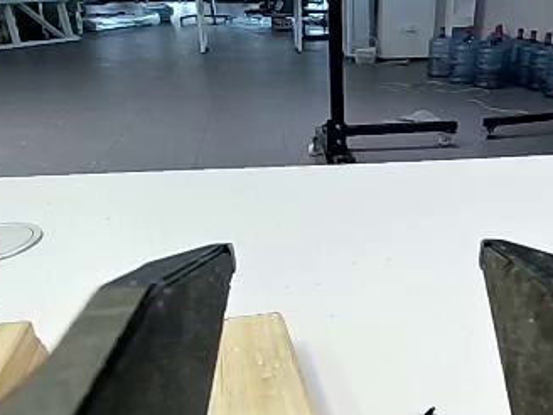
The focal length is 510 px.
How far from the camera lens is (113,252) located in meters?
0.350

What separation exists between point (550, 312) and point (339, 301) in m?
0.220

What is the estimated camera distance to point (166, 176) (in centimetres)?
46.9

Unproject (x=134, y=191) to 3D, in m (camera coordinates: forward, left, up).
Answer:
(0.443, 0.116, 0.013)

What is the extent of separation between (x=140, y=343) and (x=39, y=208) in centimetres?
38.6

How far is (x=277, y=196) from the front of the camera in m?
0.420

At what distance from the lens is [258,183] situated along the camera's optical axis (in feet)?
1.472

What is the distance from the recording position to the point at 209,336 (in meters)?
0.091

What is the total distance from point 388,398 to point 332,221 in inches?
6.98

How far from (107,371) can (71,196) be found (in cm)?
40.3

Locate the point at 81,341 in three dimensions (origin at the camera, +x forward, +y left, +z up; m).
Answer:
(0.065, 0.024, -0.017)

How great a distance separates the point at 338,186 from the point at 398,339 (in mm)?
205

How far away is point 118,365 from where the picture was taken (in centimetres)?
6.3

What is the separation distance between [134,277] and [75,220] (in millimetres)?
342

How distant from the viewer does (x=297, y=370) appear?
8.35 inches

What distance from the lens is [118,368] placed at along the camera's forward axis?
0.063 meters

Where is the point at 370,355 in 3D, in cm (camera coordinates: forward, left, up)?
(23.8, -4.5, -7.1)

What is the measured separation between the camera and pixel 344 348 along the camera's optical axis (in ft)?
0.799
